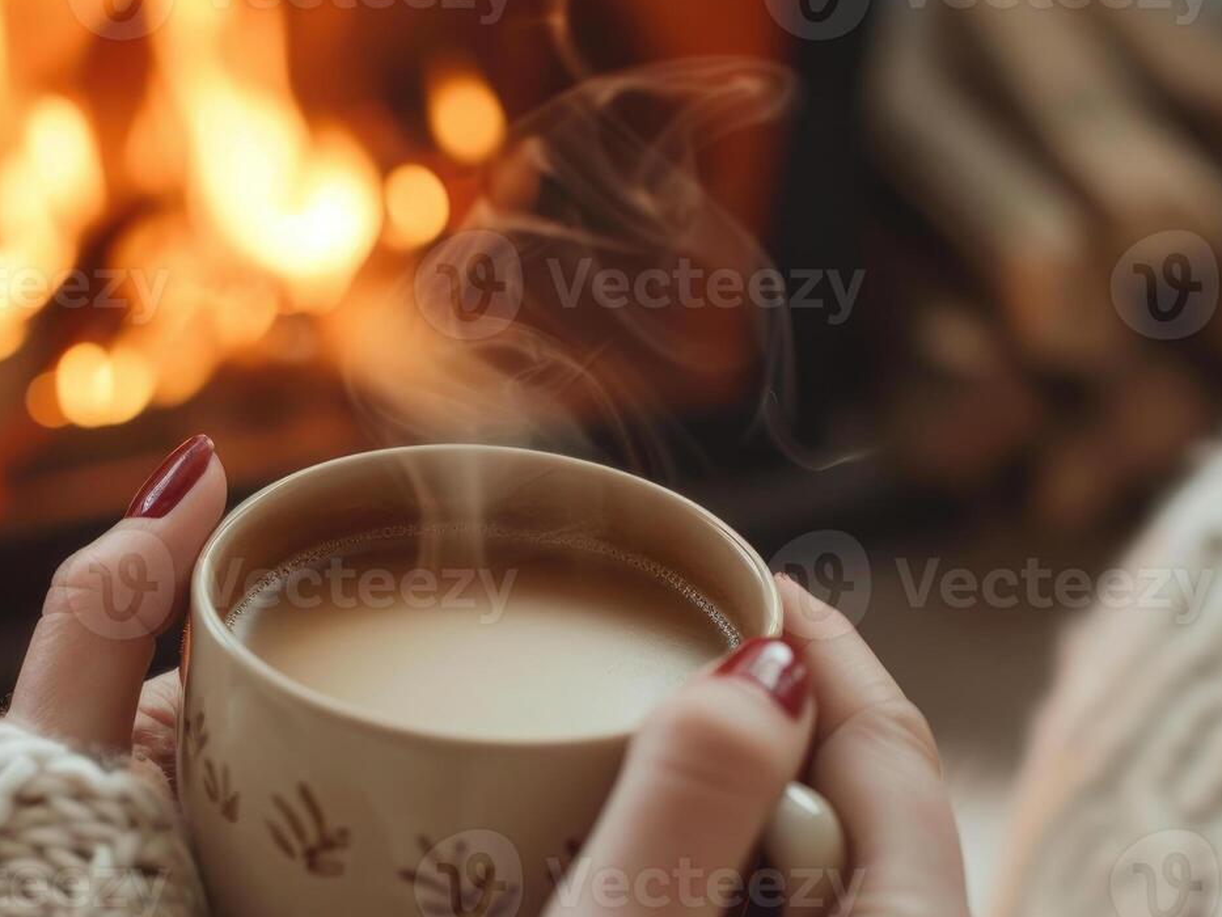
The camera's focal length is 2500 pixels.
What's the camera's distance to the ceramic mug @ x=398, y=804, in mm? Approx. 365 millimetres.
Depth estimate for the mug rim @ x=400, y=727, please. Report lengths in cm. Approx. 36.1 centimetres.
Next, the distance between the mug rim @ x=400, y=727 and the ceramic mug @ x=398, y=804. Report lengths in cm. Approx. 1.2 centimetres.
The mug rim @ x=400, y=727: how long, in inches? Approx. 3.5 inches.
